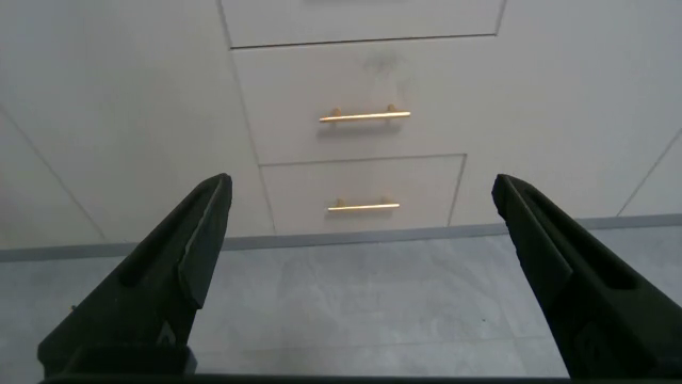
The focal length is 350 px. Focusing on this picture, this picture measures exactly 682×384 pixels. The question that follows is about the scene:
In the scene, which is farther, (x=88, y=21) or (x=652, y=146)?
(x=652, y=146)

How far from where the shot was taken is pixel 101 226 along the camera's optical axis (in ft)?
2.606

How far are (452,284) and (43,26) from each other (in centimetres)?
83.9

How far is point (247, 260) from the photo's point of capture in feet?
2.768

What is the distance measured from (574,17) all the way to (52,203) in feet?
3.327

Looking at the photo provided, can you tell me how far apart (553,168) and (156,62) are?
0.757m

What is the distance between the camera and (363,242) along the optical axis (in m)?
0.857

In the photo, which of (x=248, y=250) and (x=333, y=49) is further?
(x=248, y=250)

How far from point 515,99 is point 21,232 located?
107.5 centimetres

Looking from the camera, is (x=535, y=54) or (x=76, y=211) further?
(x=76, y=211)

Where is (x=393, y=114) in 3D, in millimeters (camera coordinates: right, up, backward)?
(94, 131, -593)

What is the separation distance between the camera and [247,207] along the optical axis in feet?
2.456

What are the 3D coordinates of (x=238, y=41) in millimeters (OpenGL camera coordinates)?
(-145, 218, -502)

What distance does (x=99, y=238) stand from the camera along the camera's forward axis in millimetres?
829

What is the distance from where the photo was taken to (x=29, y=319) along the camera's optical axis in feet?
2.558

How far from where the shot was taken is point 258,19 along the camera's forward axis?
48.1 cm

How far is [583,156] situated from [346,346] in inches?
24.04

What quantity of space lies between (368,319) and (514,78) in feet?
1.745

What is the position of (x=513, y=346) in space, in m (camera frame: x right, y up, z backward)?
(0.348, -0.308, -0.692)

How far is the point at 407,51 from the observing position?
52.4 centimetres

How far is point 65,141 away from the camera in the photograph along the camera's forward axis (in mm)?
619
